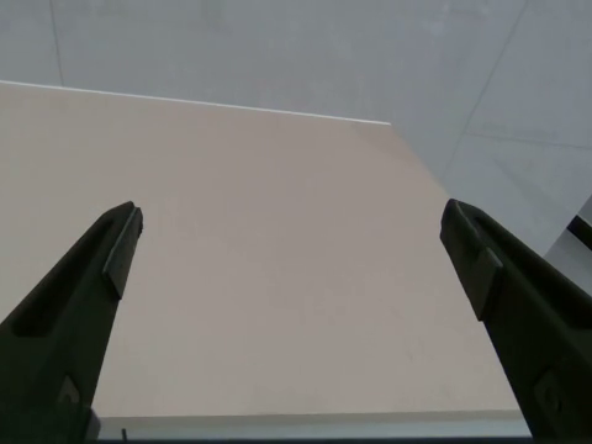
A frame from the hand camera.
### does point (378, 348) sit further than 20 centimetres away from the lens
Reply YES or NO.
YES

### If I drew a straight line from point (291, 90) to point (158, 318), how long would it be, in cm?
55.6

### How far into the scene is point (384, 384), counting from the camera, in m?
0.365

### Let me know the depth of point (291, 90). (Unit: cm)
77.9

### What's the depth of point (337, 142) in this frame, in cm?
66.7

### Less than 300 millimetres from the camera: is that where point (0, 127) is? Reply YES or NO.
NO

